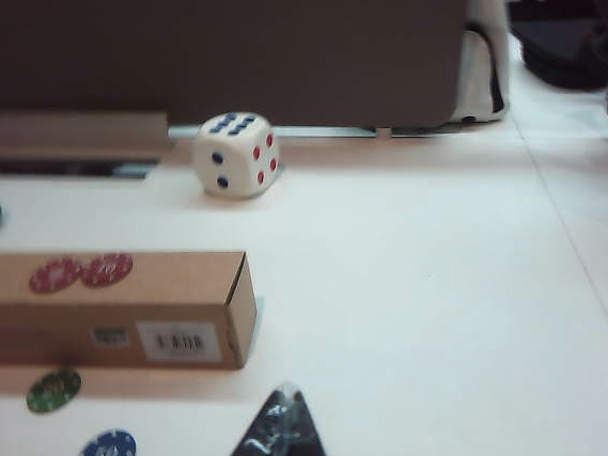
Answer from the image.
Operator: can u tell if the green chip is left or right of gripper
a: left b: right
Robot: a
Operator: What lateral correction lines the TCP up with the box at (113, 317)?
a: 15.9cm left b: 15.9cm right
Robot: a
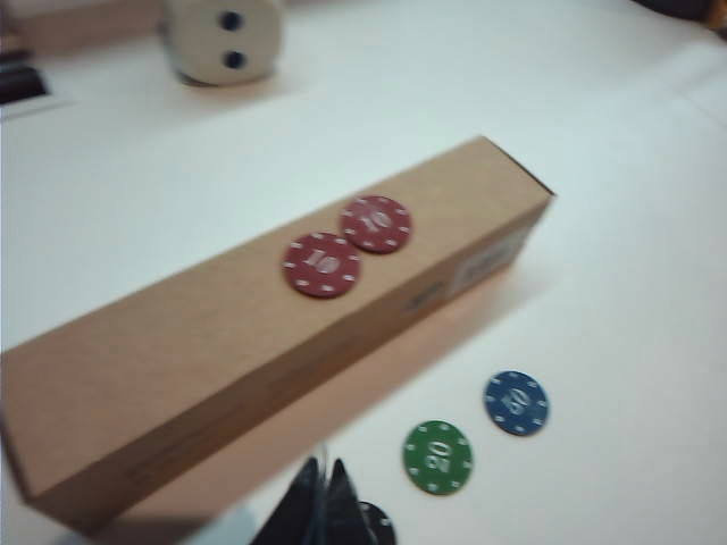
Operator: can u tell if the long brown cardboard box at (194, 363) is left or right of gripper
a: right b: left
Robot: b
